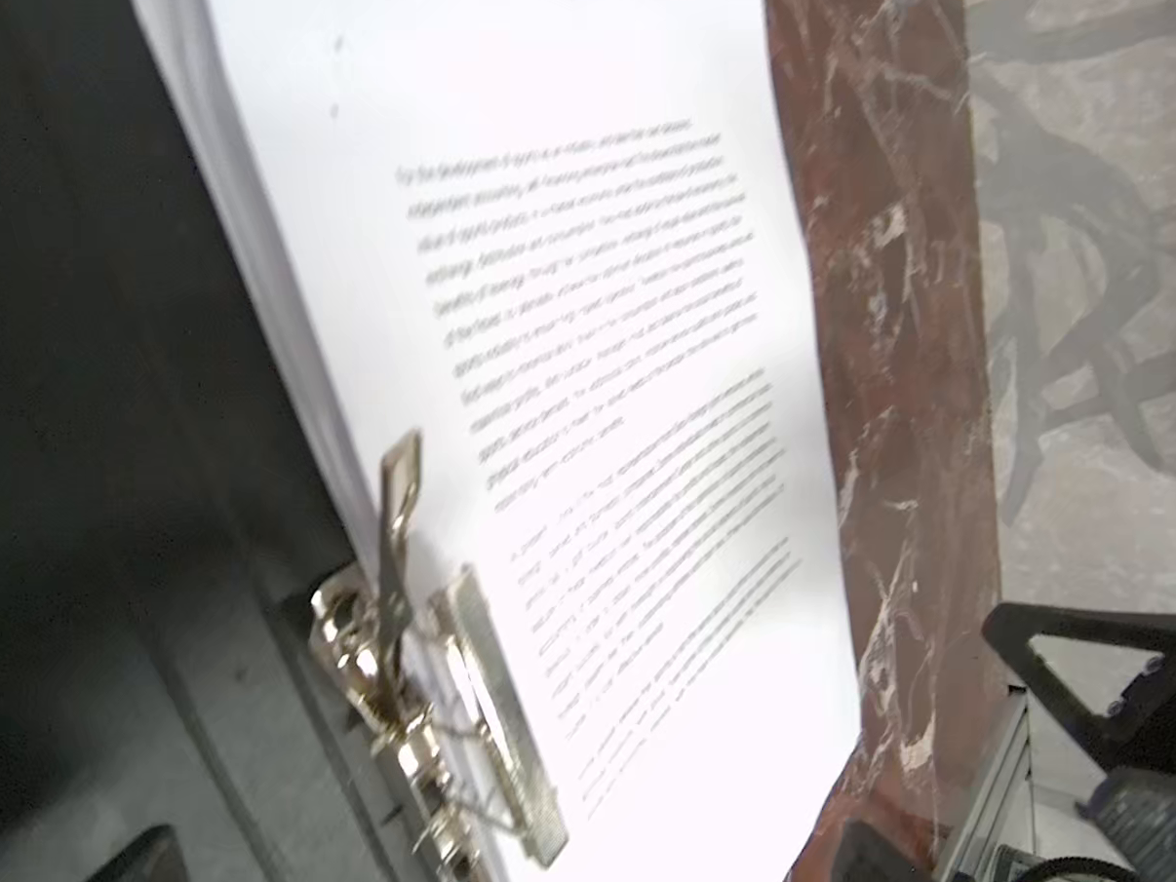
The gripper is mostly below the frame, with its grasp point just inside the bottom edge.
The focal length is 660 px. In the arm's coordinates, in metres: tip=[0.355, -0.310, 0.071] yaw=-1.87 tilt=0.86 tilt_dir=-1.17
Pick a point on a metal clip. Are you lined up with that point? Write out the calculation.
Metal clip: pixel (364, 618)
Where the gripper would land if lowered straight down: (312, 758)
Gap right in the picture ~ 0.010 m
Gap up in the picture ~ 0.027 m
Picture right, in the arm's axes = (cos(yaw), sin(yaw)) = (cos(-1.87), sin(-1.87)) = (-0.295, -0.956)
Picture up, in the arm's axes = (-sin(yaw), cos(yaw)) = (0.956, -0.295)
Move = gap right * picture right + gap up * picture up = 0.010 * (-0.295, -0.956) + 0.027 * (0.956, -0.295) = (0.023, -0.018) m
Goal = tip + move = (0.355, -0.310) + (0.023, -0.018) = (0.378, -0.328) m
Distance to move = sqrt(0.023**2 + (-0.018)**2) = 0.029 m
Lined up (within 0.02 m)? 0.029 >= 0.02, so no
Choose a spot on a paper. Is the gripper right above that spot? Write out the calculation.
Paper: pixel (513, 155)
Where the gripper would land if lowered straight down: (312, 758)
Gap right in the picture ~ 0.045 m
Gap up in the picture ~ 0.131 m
Picture right, in the arm's axes = (cos(yaw), sin(yaw)) = (cos(-1.87), sin(-1.87)) = (-0.295, -0.956)
Picture up, in the arm's axes = (-sin(yaw), cos(yaw)) = (0.956, -0.295)
Move = gap right * picture right + gap up * picture up = 0.045 * (-0.295, -0.956) + 0.131 * (0.956, -0.295) = (0.112, -0.082) m
Goal = tip + move = (0.355, -0.310) + (0.112, -0.082) = (0.467, -0.392) m
Distance to move = sqrt(0.112**2 + (-0.082)**2) = 0.139 m
Lined up (within 0.02 m)? 0.139 >= 0.02, so no
